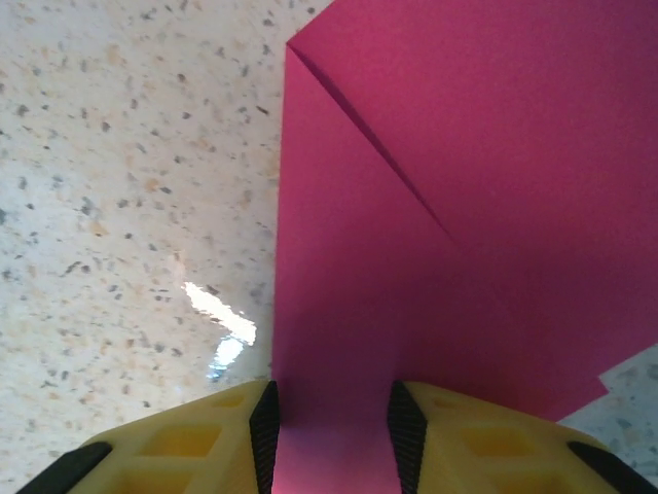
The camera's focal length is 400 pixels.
Any idea how far the spot at pixel (x=318, y=440) is from the spot at pixel (x=612, y=252), in m? No need to be exact. Answer: 0.08 metres
What's the range from the camera to the spot at pixel (x=188, y=214), in m? No need to be exact. Answer: 0.10 metres
Depth reading at the spot at pixel (x=318, y=440), in m? No need to be exact. Answer: 0.10 metres
Please tell me the depth of the spot at pixel (x=95, y=29) as seen from the camera. (in m) No need to be exact. Answer: 0.10 metres
So how far is the spot at pixel (x=50, y=290) from the spot at pixel (x=239, y=395), in m? No need to be exact. Answer: 0.07 metres
What's the z-distance of the spot at pixel (x=239, y=395) from the camera, in m? No need to be exact. Answer: 0.08 metres
I'd like the distance from the camera to the spot at pixel (x=108, y=392). (in m) No need to be exact. Answer: 0.11 metres
